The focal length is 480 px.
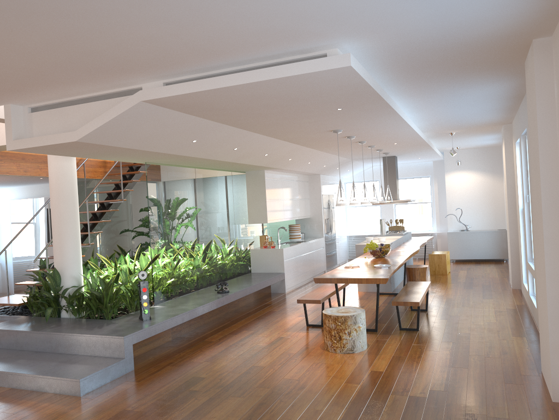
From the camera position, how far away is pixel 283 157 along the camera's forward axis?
8.07m

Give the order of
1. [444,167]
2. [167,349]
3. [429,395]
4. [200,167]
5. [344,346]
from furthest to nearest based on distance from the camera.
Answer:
1. [444,167]
2. [200,167]
3. [167,349]
4. [344,346]
5. [429,395]

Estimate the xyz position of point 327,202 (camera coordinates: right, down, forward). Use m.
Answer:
(1.13, -0.17, 11.46)

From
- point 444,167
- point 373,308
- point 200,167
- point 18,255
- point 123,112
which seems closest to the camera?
point 123,112

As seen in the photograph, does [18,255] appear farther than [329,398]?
Yes

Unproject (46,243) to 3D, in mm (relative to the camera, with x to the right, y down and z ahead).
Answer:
(-4940, 699, 10248)

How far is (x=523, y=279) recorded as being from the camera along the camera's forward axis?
737 centimetres

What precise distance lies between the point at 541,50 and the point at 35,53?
3612mm

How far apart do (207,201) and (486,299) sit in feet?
14.9

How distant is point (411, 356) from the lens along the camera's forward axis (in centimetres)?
485

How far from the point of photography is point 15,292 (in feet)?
34.8

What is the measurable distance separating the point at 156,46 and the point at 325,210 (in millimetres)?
8344

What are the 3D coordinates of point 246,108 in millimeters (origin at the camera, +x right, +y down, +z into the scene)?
(-313, -964, 4584)

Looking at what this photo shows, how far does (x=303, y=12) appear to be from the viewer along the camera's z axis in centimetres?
285

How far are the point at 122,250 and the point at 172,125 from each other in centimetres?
445

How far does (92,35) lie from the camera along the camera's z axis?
9.92ft

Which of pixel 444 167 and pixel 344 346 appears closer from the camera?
pixel 344 346

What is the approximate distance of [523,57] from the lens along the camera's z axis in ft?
13.3

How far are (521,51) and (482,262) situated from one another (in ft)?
27.5

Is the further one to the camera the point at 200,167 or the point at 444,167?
the point at 444,167

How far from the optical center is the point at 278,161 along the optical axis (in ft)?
26.9

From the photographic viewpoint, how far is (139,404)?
13.2ft

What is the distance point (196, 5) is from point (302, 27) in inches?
29.1
